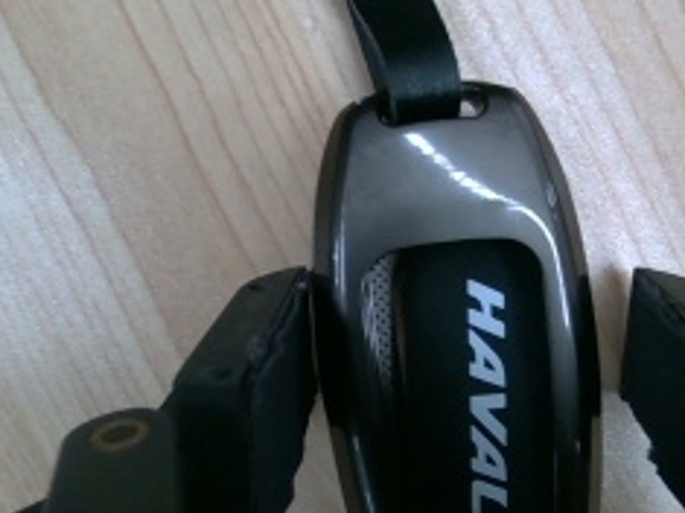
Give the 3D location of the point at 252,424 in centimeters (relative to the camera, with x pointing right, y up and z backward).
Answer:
(-0.9, -1.7, -6.6)

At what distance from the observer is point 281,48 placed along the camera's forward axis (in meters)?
0.110

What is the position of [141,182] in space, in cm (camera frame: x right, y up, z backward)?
(-3.4, 1.2, -11.3)

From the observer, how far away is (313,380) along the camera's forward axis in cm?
8.7

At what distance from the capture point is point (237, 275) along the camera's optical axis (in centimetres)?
11.0

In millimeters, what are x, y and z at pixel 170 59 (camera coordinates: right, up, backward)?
(-29, 33, -112)

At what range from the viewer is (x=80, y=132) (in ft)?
0.373

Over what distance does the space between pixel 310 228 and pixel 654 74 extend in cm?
6.4

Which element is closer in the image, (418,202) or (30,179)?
(418,202)

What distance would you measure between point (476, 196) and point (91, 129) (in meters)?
0.067

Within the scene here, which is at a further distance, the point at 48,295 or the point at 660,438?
the point at 48,295

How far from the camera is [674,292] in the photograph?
0.256 feet

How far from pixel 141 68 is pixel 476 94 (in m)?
0.058

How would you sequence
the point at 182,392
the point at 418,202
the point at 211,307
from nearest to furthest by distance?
the point at 182,392 < the point at 418,202 < the point at 211,307

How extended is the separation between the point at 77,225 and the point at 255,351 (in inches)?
2.30

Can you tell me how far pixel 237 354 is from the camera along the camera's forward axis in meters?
0.070

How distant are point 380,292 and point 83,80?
0.213 ft

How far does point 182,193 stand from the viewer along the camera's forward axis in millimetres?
112

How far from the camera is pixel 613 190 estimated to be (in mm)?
104

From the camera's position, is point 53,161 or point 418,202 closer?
point 418,202

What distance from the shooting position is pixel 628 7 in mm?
104

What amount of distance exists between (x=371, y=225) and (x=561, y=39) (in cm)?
4.9

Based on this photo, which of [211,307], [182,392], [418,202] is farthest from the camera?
[211,307]
